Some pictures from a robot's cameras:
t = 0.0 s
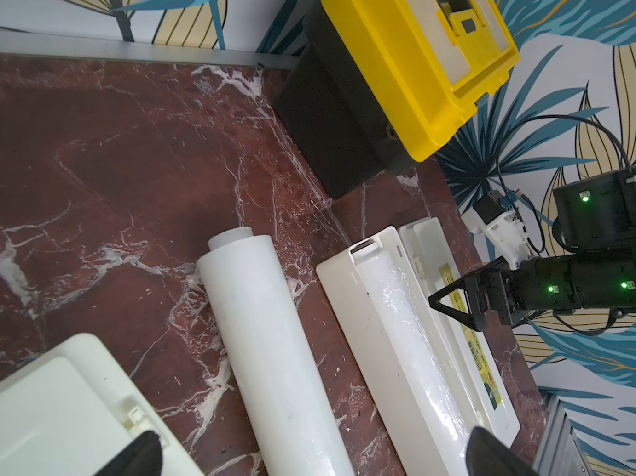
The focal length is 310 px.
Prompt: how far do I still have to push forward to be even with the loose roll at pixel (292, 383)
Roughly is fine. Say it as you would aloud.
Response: twelve centimetres

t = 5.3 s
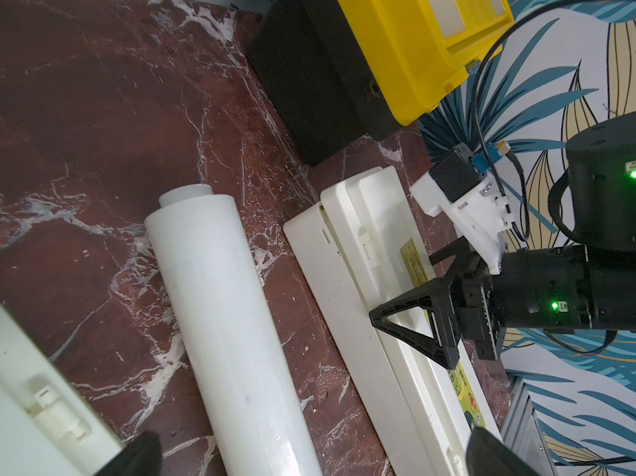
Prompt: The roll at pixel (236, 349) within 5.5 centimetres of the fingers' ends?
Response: no

